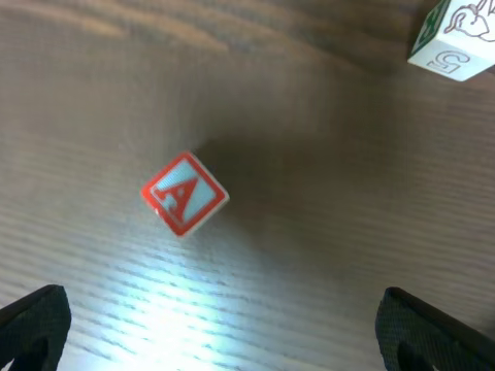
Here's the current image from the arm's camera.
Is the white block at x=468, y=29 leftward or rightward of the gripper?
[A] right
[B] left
[A] right
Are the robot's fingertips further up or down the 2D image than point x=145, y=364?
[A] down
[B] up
[B] up
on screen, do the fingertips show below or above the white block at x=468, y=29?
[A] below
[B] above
[A] below
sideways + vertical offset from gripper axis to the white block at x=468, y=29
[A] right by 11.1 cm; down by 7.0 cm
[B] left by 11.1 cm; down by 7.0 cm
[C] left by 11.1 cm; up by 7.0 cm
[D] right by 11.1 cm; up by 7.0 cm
[D] right by 11.1 cm; up by 7.0 cm
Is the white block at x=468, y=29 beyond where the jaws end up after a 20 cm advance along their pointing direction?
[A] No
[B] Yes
[A] No
